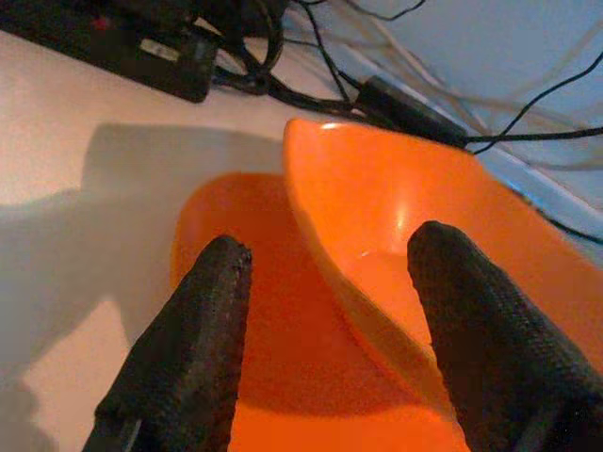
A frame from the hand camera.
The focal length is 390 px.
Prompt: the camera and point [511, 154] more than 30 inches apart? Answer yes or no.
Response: no

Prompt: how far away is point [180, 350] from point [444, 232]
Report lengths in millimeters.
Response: The distance is about 66 millimeters.

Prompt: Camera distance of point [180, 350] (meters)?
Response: Depth: 0.062 meters.

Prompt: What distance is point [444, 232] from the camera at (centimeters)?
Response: The camera is 9.3 centimeters from point [444, 232].

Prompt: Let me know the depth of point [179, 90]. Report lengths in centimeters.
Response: Looks like 26.7 centimeters.

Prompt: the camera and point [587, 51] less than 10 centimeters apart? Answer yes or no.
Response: no

